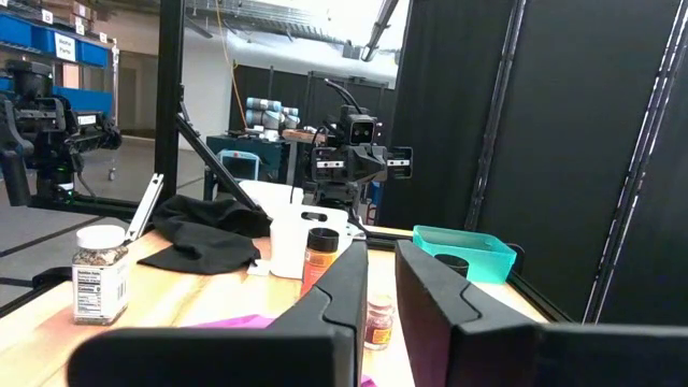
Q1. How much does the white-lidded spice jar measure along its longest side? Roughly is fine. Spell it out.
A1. eleven centimetres

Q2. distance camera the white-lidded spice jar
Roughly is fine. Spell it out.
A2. thirty-eight centimetres

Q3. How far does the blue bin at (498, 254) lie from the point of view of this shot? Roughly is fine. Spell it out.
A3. sixty-six centimetres

